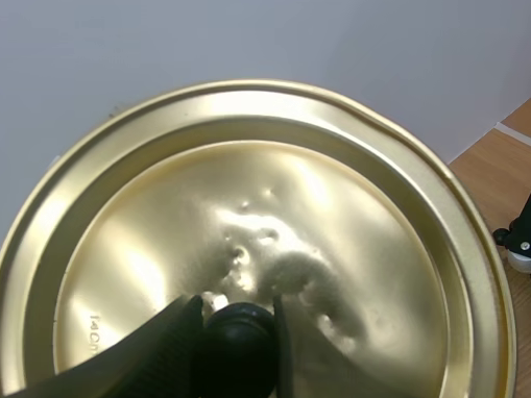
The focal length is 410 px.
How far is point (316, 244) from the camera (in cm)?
14.1
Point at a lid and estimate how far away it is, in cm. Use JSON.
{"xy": [228, 191], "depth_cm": 14.3}
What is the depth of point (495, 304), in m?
0.128
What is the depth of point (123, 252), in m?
0.142
